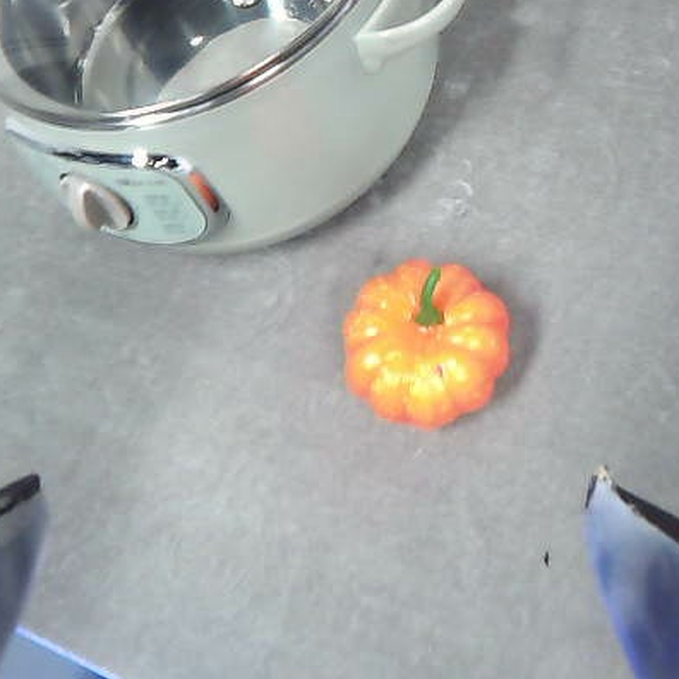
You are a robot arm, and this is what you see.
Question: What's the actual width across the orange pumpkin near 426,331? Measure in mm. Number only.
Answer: 77

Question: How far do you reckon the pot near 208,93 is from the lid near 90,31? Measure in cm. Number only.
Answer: 20.0

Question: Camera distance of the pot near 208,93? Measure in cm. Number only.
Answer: 33.4

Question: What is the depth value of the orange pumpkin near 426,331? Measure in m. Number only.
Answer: 0.364

